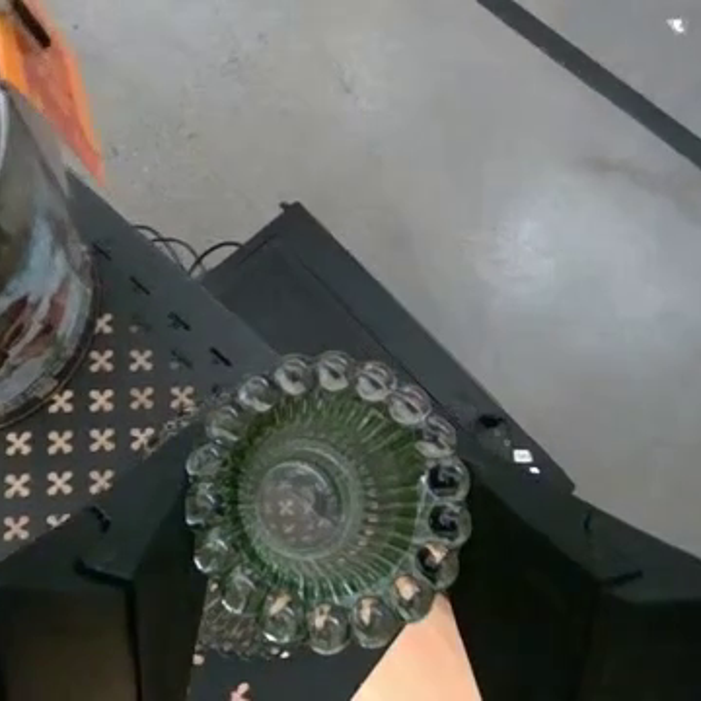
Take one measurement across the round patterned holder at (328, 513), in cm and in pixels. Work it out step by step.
Physical size ≈ 4.0 cm
Edges: (322, 355), (334, 653)
Size in pixels = √((334 − 322)² + (653 − 355)²) = 298 px
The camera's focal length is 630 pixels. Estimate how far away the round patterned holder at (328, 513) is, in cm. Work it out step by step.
Distance from the camera = focal length × physical size / size in pixels = 630 × 4.0 / 298 = 8.5 cm
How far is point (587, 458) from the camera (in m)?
1.172
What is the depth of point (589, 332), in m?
1.239
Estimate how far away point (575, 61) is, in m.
1.406
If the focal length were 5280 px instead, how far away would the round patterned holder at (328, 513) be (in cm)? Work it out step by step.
Distance from the camera = focal length × physical size / size in pixels = 5280 × 4.0 / 298 = 70.9 cm
